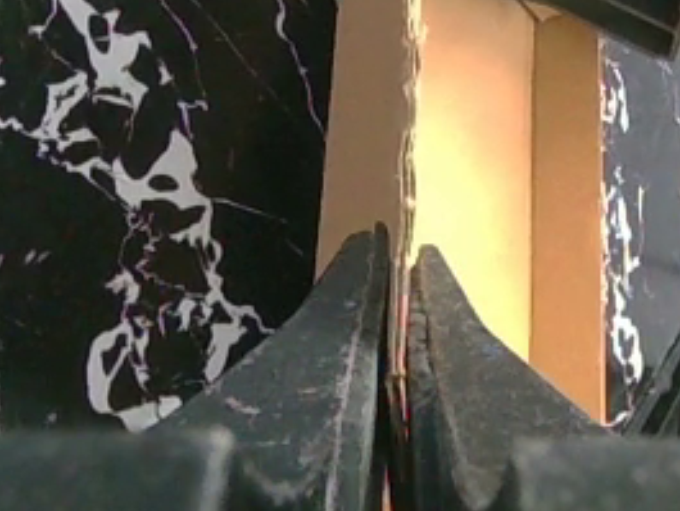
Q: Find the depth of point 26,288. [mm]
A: 241 mm
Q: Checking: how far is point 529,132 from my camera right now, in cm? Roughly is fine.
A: 39 cm
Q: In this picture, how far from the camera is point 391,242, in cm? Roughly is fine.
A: 14 cm
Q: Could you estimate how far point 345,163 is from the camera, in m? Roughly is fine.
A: 0.30 m
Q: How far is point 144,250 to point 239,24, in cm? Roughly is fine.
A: 7 cm
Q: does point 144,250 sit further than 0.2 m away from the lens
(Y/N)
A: Y
